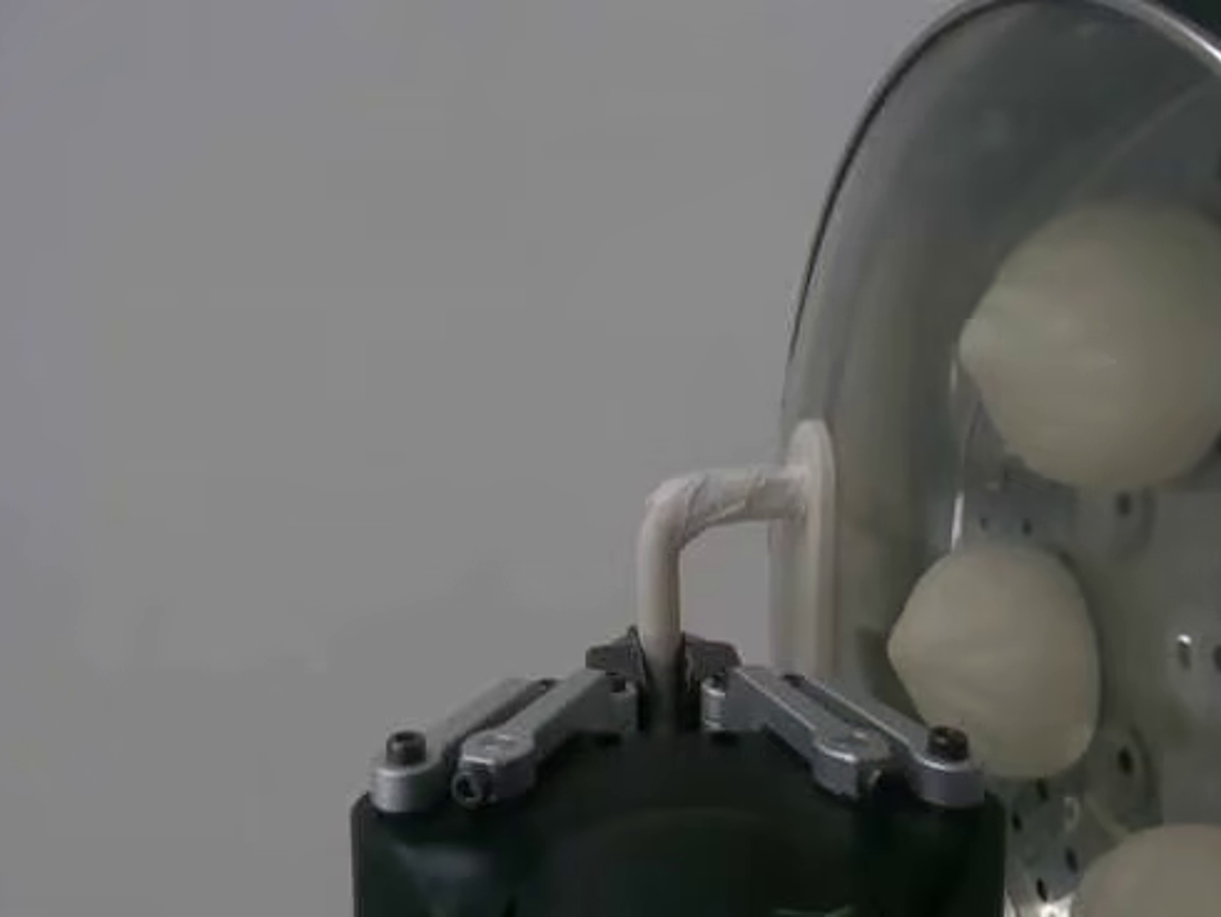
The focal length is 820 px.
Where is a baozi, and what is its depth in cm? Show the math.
Position in the image: (1110, 342)
Endpoints: (1032, 472), (1198, 215)
Apparent size = √((1198 − 1032)² + (472 − 215)²) = 306 px
True size ≈ 7.8 cm
Depth = focal length × true size ÷ apparent size = 820 × 7.8 ÷ 306 = 20.9 cm
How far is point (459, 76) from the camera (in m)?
0.517
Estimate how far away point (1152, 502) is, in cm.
22.6
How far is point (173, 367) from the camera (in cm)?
49.4
